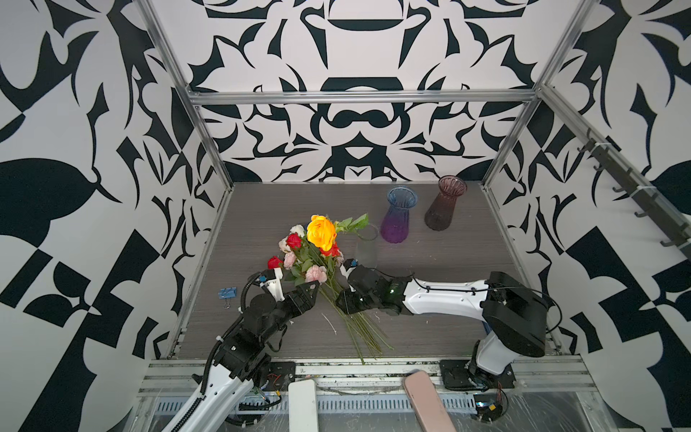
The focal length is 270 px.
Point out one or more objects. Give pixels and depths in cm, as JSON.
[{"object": "grey hook rack rail", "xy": [659, 208], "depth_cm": 56.2}, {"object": "purple blue glass vase", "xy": [401, 199], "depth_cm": 93.8}, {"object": "clear glass vase", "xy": [366, 247], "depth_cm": 88.5}, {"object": "white phone-like device", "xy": [302, 394], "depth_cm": 67.5}, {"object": "dark maroon glass vase", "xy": [438, 215], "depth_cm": 102.2}, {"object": "pink phone-like device", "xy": [418, 386], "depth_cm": 71.8}]
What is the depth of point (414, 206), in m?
0.887
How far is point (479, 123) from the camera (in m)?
1.066
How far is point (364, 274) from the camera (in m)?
0.651
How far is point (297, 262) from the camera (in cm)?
94.1
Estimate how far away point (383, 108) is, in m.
1.021
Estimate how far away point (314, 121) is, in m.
1.044
